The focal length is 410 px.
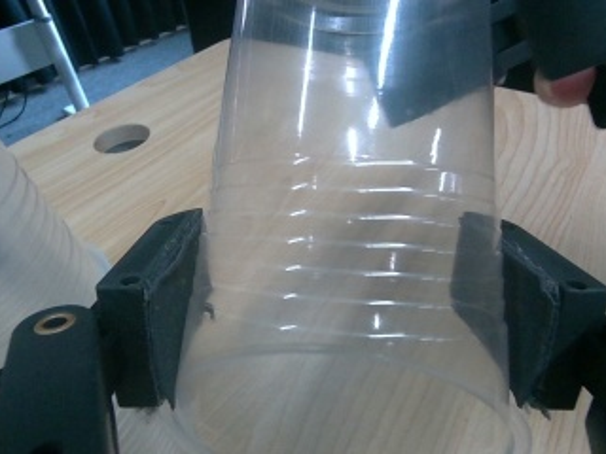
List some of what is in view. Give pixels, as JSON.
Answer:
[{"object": "clear cup", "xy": [356, 284]}]

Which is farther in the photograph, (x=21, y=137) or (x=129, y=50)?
(x=129, y=50)

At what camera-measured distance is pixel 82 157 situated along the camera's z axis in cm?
34.5

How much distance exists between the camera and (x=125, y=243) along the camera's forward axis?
266 mm

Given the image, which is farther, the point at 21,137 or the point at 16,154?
the point at 21,137

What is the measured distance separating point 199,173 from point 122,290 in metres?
0.259

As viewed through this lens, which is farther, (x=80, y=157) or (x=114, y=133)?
(x=114, y=133)

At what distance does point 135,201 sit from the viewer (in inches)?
11.72

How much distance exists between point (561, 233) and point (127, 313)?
10.33 inches

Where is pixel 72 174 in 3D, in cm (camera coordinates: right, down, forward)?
(-18.6, -4.2, 32.7)

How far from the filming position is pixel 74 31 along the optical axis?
1.922m

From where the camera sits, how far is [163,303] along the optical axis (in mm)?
76

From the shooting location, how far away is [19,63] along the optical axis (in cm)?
140.2

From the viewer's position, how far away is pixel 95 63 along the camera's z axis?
6.764 feet

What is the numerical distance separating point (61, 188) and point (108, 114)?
0.117 meters

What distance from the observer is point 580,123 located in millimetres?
345

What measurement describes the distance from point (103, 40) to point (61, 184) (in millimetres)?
2097

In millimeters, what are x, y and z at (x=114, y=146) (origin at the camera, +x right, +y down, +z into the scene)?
(-173, -74, 373)
